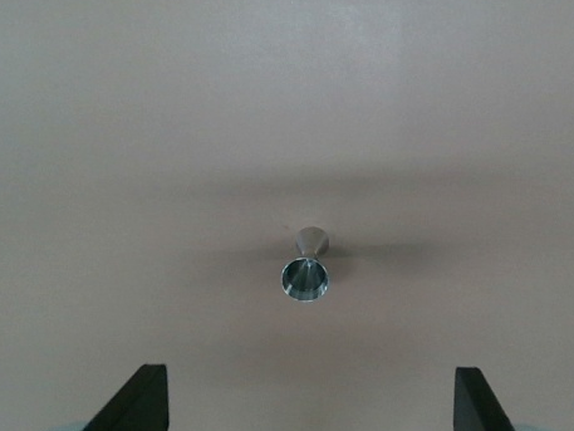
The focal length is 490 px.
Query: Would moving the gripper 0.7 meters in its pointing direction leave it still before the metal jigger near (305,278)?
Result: no
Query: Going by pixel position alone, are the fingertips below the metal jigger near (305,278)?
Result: yes
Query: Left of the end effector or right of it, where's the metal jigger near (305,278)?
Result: left
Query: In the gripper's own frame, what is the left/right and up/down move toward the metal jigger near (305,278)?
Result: left by 0.030 meters and down by 0.058 meters
